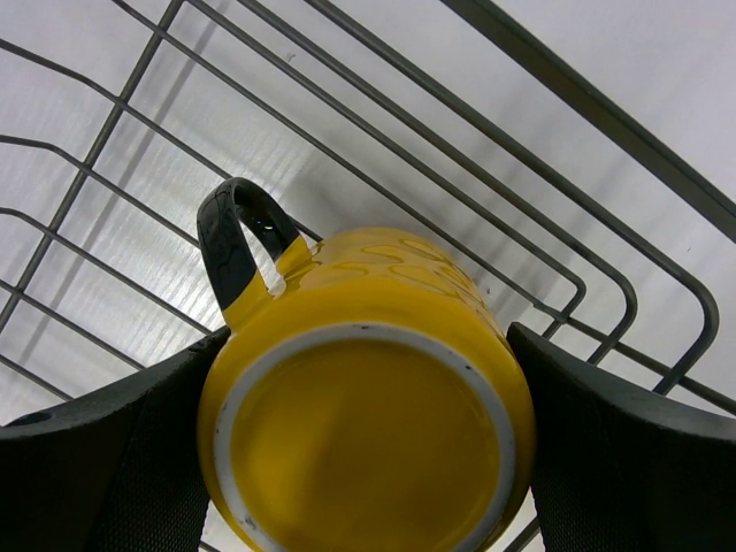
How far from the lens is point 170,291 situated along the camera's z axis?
0.668 ft

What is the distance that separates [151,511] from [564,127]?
194mm

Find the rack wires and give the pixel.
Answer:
(575, 86)

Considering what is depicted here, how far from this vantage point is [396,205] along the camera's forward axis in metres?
0.20

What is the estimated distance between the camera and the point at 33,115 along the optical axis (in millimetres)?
188

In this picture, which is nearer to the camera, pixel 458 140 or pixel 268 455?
pixel 268 455

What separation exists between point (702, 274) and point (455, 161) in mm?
124

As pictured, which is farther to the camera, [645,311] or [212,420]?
[645,311]

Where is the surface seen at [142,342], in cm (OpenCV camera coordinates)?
(-10.8, 3.0, 20.9)

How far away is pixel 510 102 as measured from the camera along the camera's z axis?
0.19 meters

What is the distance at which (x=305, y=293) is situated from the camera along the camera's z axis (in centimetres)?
9.1

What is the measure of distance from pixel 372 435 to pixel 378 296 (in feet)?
0.10

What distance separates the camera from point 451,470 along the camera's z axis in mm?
99

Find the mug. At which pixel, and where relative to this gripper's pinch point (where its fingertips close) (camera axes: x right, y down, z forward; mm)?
[368,414], offset (0, 10, -53)

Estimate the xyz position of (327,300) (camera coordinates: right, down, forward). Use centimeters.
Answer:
(-0.9, 0.4, 8.9)

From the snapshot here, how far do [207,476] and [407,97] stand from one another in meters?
0.16

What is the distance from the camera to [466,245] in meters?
0.20

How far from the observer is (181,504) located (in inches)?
4.13

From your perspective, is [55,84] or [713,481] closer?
[713,481]
